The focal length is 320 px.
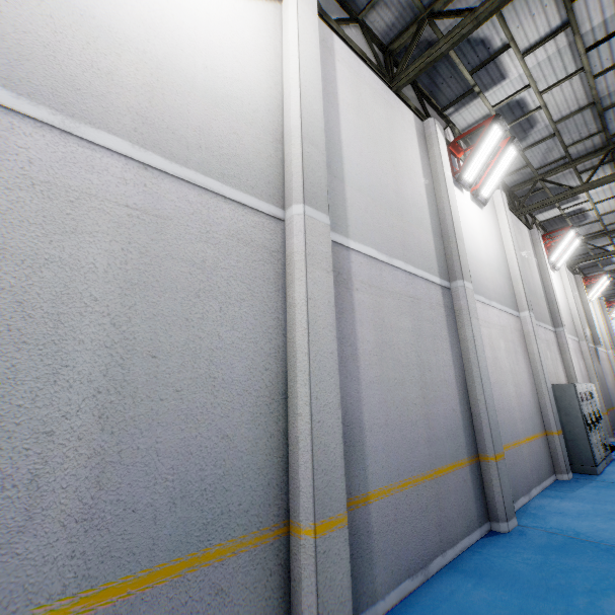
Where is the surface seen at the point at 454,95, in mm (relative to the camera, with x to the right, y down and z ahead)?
(3675, -5291, 7918)

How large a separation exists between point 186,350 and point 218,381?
366 mm

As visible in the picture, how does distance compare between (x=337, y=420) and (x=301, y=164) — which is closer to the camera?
(x=337, y=420)

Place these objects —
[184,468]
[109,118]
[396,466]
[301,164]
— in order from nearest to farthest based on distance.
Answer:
[184,468] < [109,118] < [301,164] < [396,466]

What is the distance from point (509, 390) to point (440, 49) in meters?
6.88

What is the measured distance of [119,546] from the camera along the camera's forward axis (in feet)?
6.69

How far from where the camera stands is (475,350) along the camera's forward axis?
5.75 metres

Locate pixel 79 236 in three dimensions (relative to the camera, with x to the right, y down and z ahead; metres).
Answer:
(-1.57, -0.49, 2.26)

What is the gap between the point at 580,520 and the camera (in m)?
5.33

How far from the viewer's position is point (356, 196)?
470 centimetres

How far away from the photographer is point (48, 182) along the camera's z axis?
7.22ft

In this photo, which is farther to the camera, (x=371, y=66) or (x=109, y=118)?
(x=371, y=66)

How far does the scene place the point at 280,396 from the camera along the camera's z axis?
305 centimetres

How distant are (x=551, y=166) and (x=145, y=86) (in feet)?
41.4

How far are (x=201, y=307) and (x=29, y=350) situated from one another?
43.7 inches

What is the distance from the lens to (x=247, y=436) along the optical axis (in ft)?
9.03

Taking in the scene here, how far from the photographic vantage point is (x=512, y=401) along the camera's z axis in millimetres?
6976

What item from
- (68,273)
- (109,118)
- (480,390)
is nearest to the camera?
(68,273)

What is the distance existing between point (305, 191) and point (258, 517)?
315 cm

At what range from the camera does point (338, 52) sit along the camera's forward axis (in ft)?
17.5

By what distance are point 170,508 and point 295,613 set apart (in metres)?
1.40

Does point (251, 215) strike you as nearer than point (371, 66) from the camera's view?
Yes

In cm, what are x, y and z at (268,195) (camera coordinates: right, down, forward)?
(-42, -124, 354)
